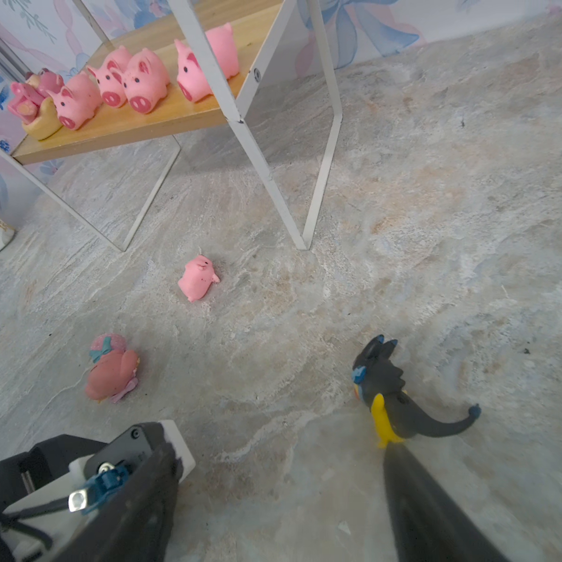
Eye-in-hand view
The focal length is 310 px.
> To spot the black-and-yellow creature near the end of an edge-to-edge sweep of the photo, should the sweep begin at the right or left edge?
Left.
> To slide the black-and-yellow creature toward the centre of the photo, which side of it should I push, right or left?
Right.
